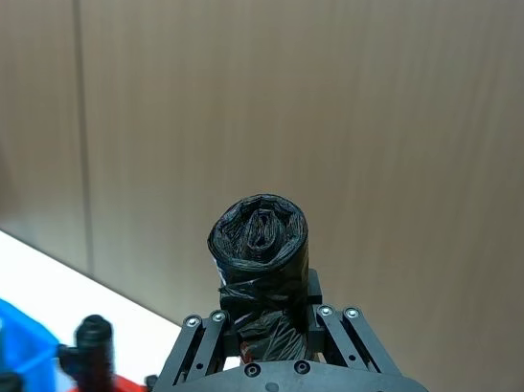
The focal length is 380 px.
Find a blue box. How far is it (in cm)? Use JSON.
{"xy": [31, 344], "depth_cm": 47.0}
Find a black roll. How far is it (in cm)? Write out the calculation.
Location: (257, 242)
Opposite edges: (222, 279), (307, 276)
Size in pixels = sqrt((307 - 222)**2 + (279 - 276)**2) = 85 px
Physical size ~ 3.1 cm
Distance = focal length * physical size / size in pixels = 380 * 3.1 / 85 = 13.9 cm
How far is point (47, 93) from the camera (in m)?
0.64
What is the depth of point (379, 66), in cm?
36.9
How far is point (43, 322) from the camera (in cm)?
58.4
